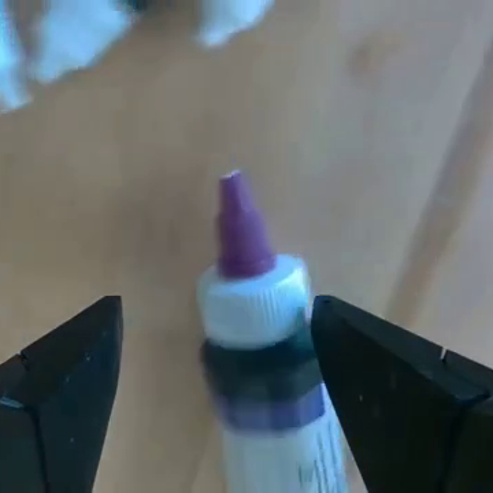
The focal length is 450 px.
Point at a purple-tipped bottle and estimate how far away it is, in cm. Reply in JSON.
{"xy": [255, 322], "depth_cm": 10.5}
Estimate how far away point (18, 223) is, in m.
0.124
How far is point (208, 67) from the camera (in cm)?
11.7
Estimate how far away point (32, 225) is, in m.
0.124
